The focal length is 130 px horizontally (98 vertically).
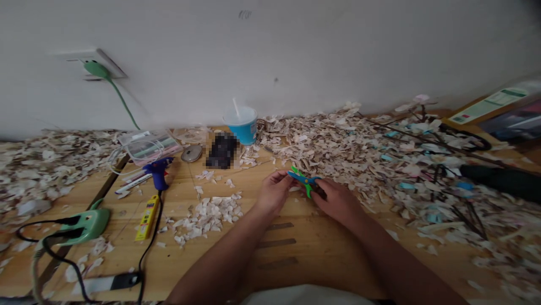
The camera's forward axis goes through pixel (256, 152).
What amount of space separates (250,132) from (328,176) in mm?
276

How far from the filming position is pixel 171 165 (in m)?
0.450

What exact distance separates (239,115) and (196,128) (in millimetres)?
271

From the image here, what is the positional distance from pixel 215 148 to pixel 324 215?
1.271ft

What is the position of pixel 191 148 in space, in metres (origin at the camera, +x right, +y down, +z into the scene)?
(-0.229, -0.018, 0.471)

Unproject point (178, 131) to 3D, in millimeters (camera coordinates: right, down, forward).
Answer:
(-307, -107, 528)

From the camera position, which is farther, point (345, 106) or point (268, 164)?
point (345, 106)

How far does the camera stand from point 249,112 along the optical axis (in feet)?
1.166

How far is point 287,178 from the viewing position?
0.302m

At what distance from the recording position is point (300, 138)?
17.35 inches

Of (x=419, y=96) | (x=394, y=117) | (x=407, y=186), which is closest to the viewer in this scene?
(x=407, y=186)

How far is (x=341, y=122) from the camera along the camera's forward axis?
1.436 ft

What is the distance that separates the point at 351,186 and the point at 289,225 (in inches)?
8.10

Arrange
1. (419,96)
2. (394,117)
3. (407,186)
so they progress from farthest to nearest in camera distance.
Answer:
(394,117) > (419,96) > (407,186)

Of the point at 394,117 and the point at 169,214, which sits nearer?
the point at 169,214

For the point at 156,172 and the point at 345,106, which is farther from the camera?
the point at 345,106

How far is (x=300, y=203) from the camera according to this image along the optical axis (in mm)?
340

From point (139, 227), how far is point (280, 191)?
36.6 cm

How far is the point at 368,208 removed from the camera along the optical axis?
32.2cm

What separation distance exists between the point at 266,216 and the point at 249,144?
0.285 metres

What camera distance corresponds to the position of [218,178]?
400 millimetres

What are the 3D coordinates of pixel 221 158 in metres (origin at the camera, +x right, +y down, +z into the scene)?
(-0.116, 0.029, 0.440)

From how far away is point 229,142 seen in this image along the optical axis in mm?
438
